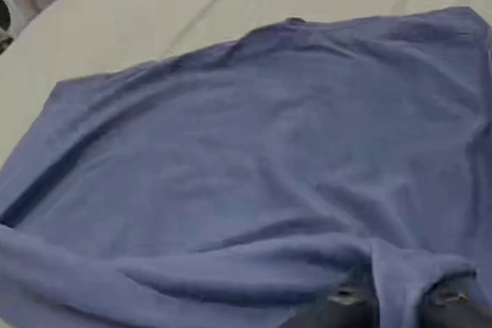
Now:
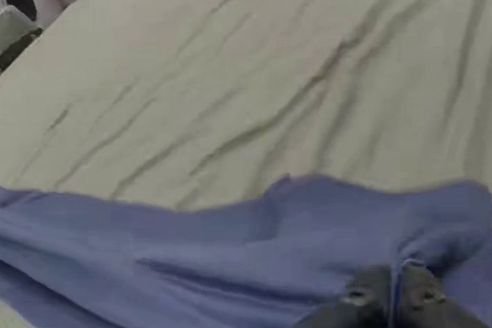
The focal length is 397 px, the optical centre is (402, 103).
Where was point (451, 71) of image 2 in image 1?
[468, 169]
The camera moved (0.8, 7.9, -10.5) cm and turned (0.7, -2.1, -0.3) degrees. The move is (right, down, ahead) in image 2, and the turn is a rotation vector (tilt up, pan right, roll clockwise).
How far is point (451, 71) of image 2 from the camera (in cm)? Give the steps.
Match in image 1: (468, 169)
Lens distortion: small
Corrected for the turn = (468, 169) rotated by (-0.7, 2.1, 0.3) degrees = (483, 175)
Shift in y = 175 − 71 = 104 px
Pixels from centre = 175 − 103 = 72 px
Depth = (focal length × move down − pixels from centre × move ahead) / shift = (397 × 7.9 − 72 × (-10.5)) / 104 = (3136.3 − (-756)) / 104 = 3892.3 / 104 = 37.4 cm
